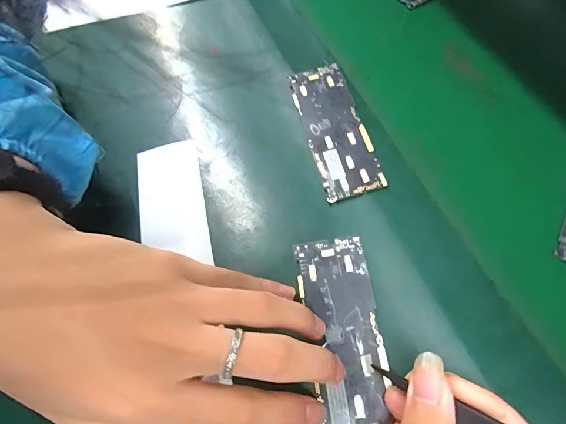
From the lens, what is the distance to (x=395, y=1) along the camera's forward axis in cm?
34.5

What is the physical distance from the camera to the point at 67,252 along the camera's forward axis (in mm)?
165

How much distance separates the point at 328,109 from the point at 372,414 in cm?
21.4

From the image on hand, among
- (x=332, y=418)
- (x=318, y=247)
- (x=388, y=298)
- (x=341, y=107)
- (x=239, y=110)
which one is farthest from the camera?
(x=239, y=110)

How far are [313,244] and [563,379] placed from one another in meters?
0.160

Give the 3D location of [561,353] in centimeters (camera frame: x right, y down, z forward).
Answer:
(15.8, 8.0, 18.4)

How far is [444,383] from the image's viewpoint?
148mm

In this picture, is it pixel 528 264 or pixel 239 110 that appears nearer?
pixel 528 264

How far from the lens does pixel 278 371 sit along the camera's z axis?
15.8 cm

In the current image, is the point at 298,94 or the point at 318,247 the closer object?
the point at 318,247

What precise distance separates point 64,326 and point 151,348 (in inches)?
1.40

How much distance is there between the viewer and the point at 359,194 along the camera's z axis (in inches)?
9.55

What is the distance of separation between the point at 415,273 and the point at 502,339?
0.195 ft

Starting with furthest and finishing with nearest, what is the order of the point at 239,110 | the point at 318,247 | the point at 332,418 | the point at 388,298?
the point at 239,110, the point at 318,247, the point at 388,298, the point at 332,418

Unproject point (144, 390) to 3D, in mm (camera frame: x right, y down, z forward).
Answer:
(-58, 75, 153)

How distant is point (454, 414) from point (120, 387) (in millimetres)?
141

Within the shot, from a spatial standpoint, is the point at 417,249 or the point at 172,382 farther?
the point at 417,249

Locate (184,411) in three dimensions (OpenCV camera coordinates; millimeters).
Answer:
(-42, 87, 156)

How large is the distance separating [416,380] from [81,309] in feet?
0.490

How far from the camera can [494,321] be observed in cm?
19.6

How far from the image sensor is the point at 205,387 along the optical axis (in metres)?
0.161

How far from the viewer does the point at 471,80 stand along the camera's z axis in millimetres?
306

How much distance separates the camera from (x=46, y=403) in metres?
0.161
